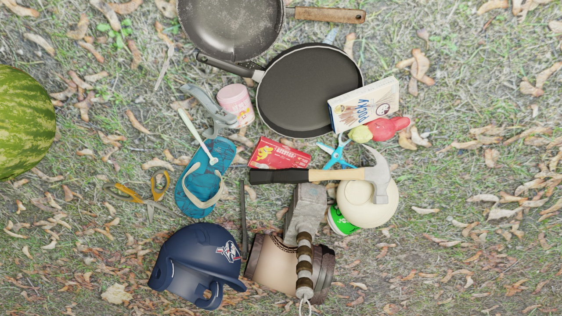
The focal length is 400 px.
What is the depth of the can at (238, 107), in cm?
87.0
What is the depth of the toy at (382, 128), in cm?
88.0
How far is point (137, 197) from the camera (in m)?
1.083
